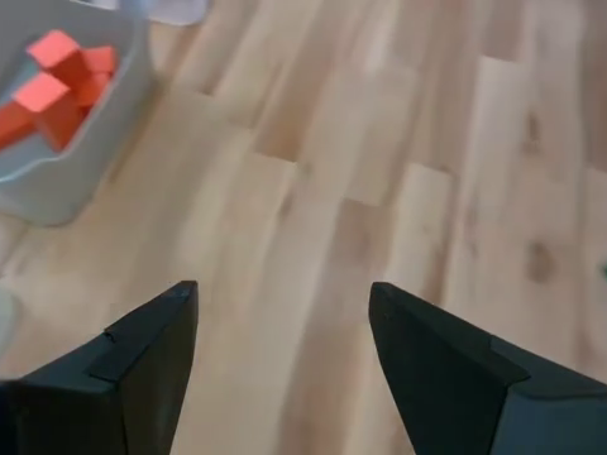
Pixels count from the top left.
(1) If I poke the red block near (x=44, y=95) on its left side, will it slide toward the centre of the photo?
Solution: yes
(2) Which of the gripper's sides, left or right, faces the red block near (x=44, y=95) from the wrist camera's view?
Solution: left
